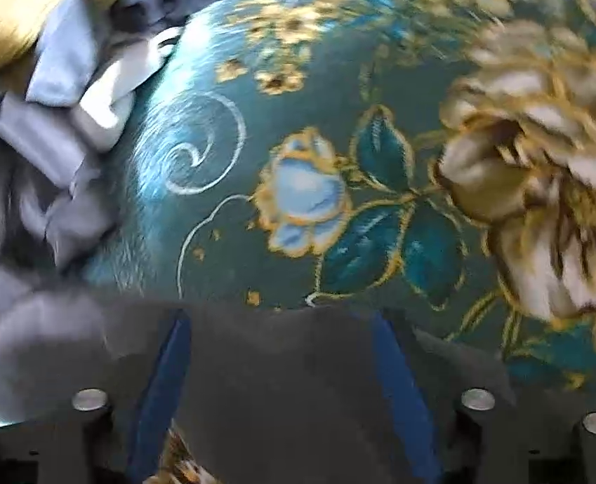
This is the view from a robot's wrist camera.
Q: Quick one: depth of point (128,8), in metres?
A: 0.355m
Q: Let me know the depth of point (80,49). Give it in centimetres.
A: 32.2cm
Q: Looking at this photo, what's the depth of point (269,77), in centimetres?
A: 31.8cm
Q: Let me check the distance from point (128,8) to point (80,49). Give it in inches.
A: 2.9in
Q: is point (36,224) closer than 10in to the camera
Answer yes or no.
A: No
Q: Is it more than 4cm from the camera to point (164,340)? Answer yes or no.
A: Yes
